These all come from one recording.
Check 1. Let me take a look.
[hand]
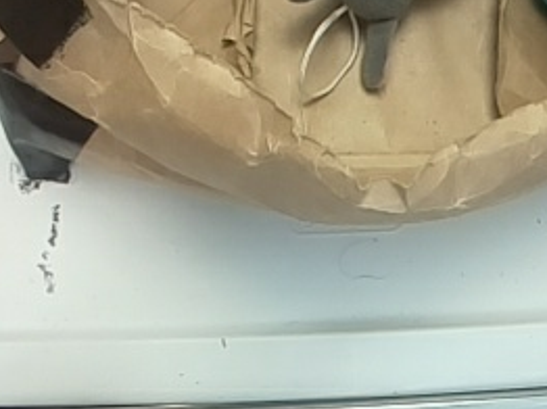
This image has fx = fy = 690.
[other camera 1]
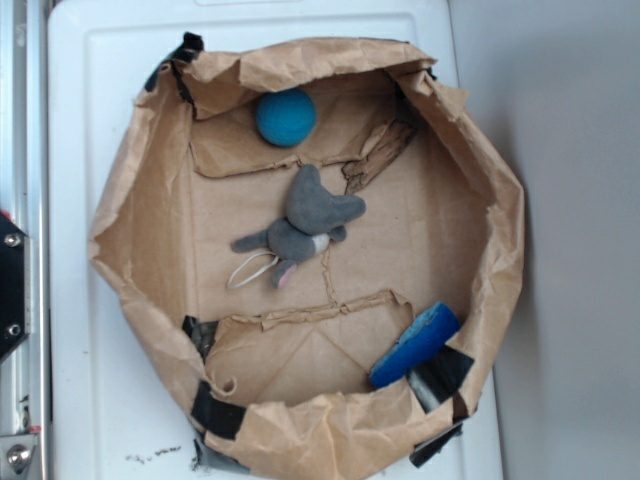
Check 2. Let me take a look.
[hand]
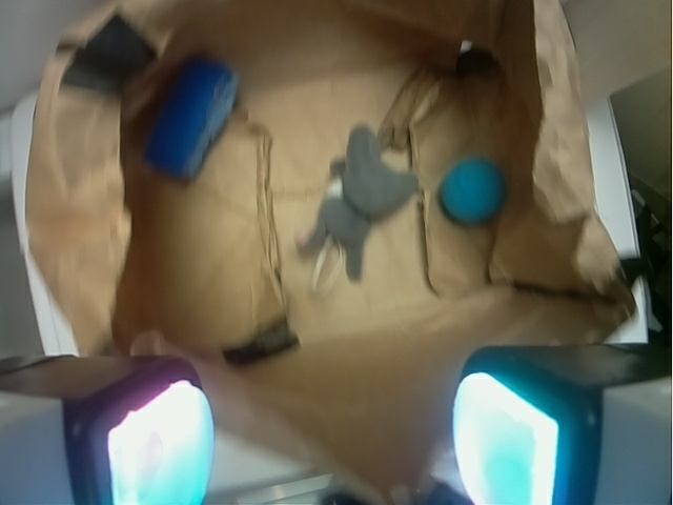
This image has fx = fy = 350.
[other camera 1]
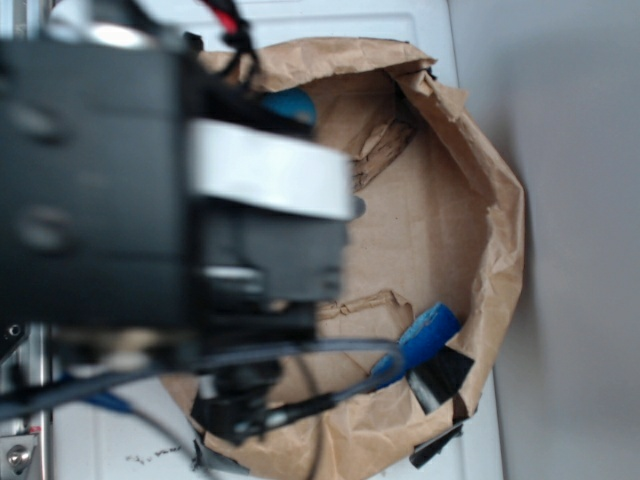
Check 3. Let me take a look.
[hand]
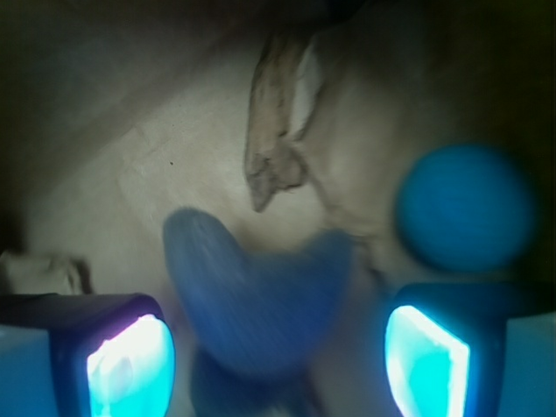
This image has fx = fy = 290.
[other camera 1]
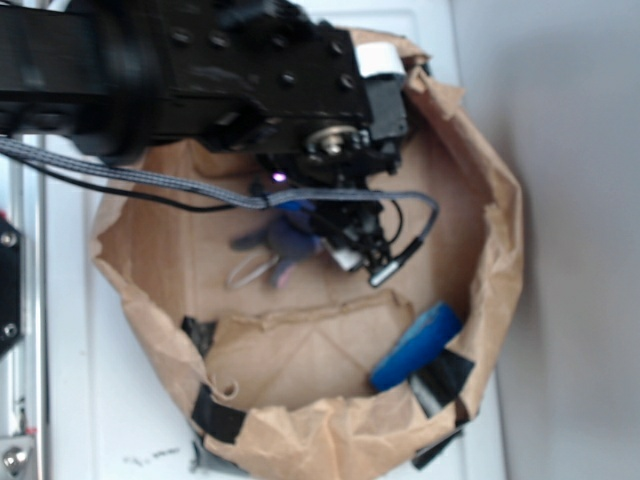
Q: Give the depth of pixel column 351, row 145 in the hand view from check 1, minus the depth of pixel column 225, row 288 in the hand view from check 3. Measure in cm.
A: 21.4
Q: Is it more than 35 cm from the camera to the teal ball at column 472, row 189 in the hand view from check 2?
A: Nope
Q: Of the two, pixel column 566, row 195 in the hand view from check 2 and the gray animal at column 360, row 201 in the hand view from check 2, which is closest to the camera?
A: pixel column 566, row 195 in the hand view from check 2
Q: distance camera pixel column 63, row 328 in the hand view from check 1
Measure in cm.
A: 28.0
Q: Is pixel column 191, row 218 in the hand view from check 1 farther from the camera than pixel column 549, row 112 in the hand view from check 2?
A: Yep
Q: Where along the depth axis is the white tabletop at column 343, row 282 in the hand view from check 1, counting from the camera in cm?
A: 28.1
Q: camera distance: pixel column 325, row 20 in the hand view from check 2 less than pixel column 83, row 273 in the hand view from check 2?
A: Nope
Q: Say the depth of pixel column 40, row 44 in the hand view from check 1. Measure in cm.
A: 17.7
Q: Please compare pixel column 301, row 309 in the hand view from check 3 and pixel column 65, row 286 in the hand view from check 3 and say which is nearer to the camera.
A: pixel column 301, row 309 in the hand view from check 3
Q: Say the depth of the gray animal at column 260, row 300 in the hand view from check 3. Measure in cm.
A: 7.2
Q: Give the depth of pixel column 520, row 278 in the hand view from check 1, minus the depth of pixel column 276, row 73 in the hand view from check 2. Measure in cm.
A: 5.4
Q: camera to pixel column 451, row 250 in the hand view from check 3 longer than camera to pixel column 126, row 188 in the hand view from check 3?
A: Nope
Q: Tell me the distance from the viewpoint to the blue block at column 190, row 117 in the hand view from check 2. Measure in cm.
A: 20.1
